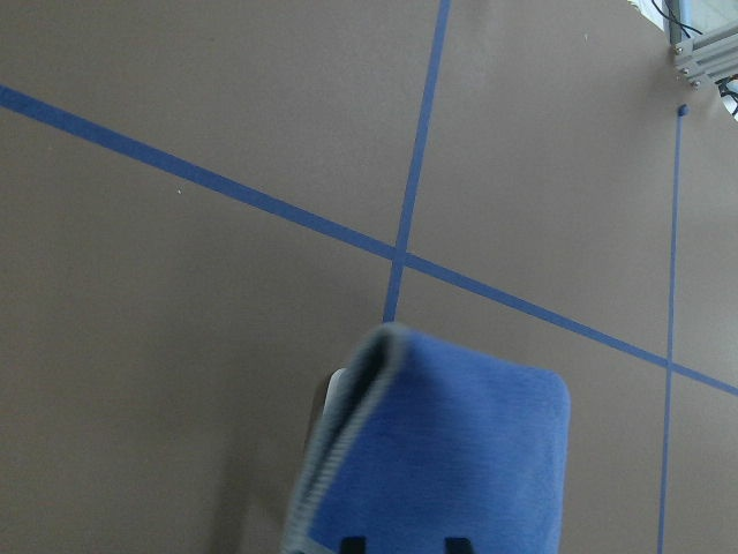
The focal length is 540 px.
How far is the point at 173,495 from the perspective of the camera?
10.96 inches

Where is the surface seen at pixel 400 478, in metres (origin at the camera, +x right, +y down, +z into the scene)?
(0.012, 0.077, 0.207)

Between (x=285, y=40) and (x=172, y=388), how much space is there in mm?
224

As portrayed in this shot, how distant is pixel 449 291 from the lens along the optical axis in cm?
41.0

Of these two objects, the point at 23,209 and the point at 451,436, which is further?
the point at 23,209

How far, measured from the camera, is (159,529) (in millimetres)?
273

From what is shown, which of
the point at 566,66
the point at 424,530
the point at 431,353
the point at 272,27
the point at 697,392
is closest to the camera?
the point at 424,530

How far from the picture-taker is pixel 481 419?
224 millimetres

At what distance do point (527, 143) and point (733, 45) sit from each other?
34.8 centimetres

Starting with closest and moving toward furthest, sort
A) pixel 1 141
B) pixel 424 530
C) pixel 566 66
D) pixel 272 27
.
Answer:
pixel 424 530 < pixel 1 141 < pixel 272 27 < pixel 566 66

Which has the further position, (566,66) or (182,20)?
(566,66)

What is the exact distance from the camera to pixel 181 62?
0.988 feet

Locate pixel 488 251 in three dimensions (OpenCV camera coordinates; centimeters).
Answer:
(9.7, -2.4, 44.0)

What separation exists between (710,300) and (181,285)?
2.185ft

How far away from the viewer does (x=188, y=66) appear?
304 millimetres

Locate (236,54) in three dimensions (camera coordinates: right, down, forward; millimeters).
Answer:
(-80, -135, 322)

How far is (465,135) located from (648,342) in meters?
0.32

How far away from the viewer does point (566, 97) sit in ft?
1.74

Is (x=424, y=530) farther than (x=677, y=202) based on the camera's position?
No

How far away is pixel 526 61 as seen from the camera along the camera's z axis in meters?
0.49

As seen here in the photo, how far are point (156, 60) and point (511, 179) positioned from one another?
298 millimetres

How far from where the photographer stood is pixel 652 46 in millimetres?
648

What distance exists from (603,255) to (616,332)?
7.9cm
